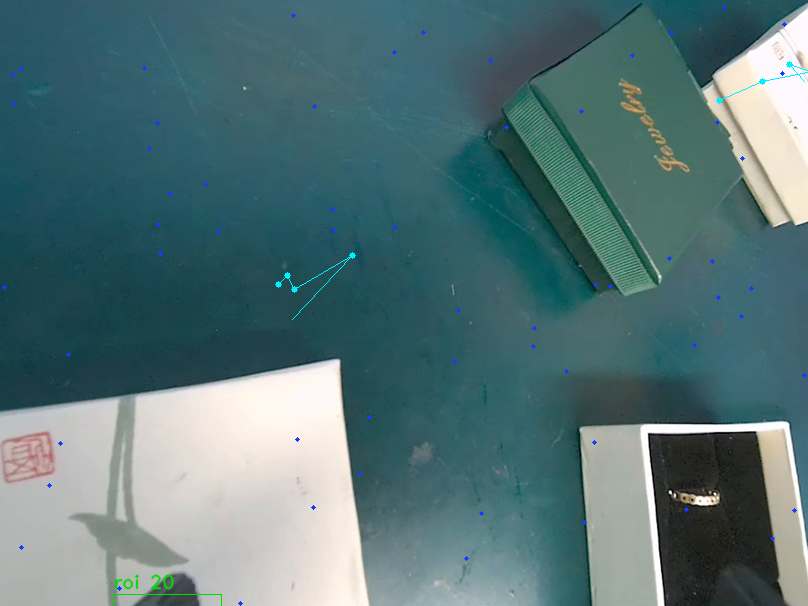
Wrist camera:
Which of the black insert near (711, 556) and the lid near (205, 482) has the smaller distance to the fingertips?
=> The lid
